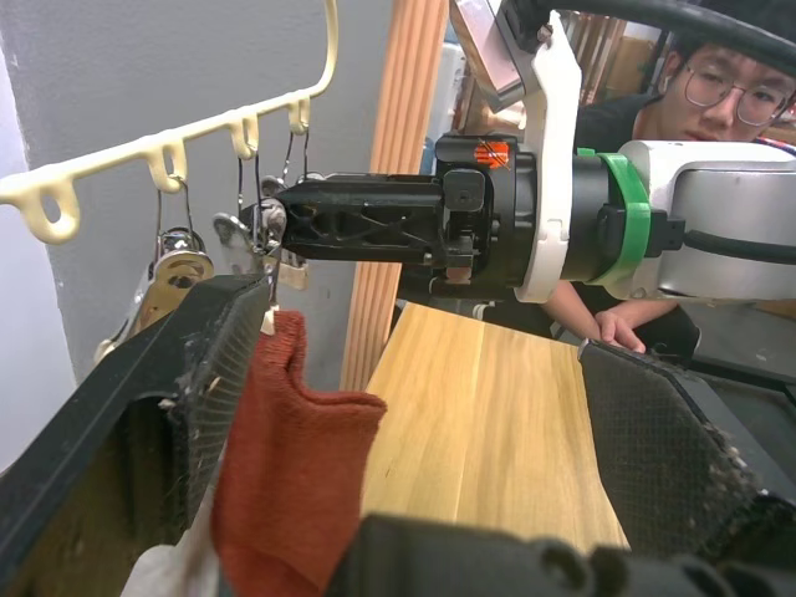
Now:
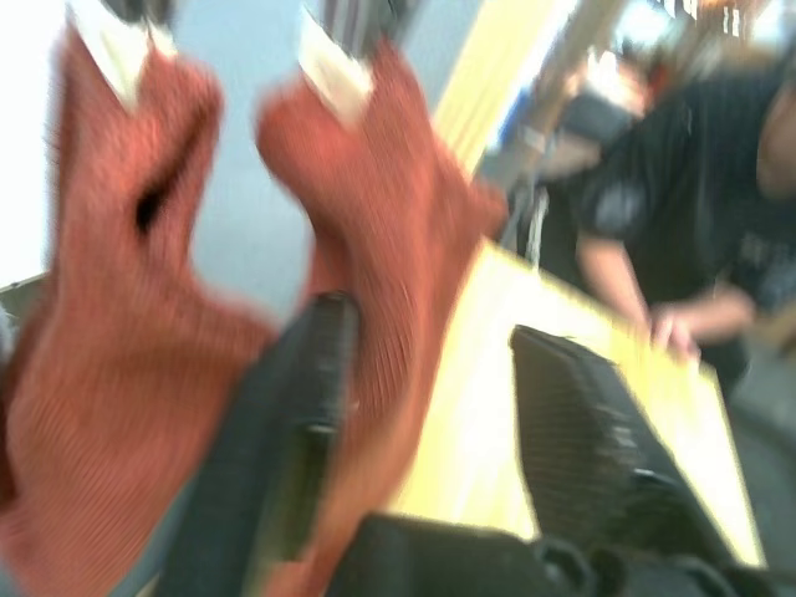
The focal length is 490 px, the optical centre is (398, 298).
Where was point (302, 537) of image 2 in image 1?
on the gripper
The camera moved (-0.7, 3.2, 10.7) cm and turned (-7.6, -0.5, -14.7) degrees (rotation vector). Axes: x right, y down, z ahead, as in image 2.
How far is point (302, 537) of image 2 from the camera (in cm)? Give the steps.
In image 1: it moves with the camera, so can't triangulate
Estimated depth ≈ 6.8 cm
